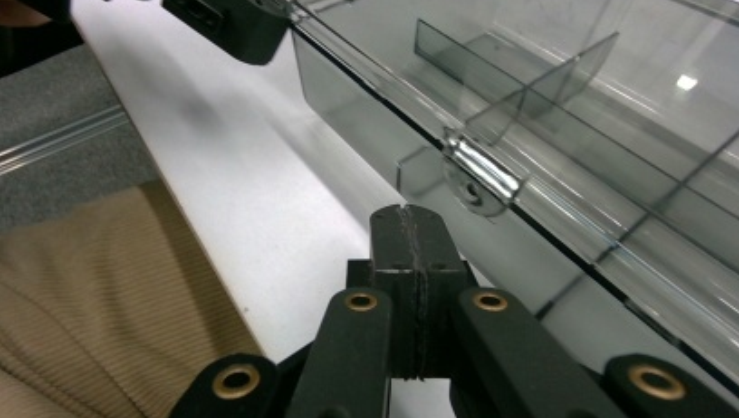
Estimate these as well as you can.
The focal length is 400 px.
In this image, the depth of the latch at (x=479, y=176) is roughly 9.1cm.
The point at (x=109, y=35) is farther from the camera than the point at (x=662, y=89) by 5.7cm.
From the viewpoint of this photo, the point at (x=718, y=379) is 6.0cm away.
